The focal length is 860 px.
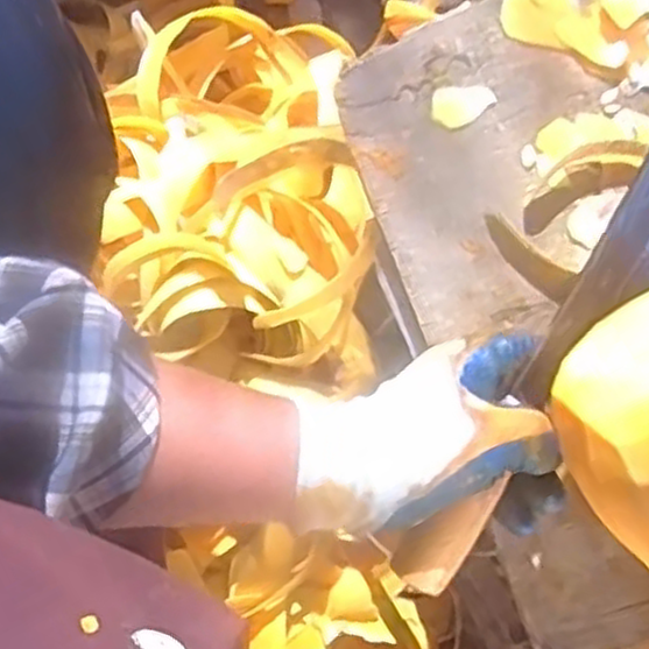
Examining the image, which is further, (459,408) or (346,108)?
(346,108)

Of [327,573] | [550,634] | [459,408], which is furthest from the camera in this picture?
[327,573]

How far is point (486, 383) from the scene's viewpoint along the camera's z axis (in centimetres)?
40.5

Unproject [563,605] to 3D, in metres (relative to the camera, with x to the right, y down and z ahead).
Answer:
(0.134, 0.159, 0.488)

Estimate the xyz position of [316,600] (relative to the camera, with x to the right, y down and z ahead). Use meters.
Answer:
(-0.007, 0.223, 0.684)

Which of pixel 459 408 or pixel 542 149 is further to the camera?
pixel 542 149

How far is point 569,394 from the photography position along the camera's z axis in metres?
0.383

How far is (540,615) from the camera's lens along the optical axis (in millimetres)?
487

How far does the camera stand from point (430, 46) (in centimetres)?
57.6

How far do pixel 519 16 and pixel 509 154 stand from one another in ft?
0.322

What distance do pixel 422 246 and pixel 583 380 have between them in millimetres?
175

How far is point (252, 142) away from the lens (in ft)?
2.054

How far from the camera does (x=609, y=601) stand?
495 mm

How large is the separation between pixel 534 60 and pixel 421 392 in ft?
0.968

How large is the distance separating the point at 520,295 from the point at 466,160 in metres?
0.093

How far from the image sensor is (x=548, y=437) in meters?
0.391

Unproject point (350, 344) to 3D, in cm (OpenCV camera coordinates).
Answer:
(1.8, 1.5, 62.2)

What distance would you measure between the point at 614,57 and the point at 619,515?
341 millimetres

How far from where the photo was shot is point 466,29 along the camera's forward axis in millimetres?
585

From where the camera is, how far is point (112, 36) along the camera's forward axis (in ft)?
2.751

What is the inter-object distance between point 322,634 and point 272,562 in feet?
0.251

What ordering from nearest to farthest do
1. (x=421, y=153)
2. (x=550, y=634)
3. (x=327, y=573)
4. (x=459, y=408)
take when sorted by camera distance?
1. (x=459, y=408)
2. (x=550, y=634)
3. (x=421, y=153)
4. (x=327, y=573)

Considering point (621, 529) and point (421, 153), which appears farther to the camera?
point (421, 153)
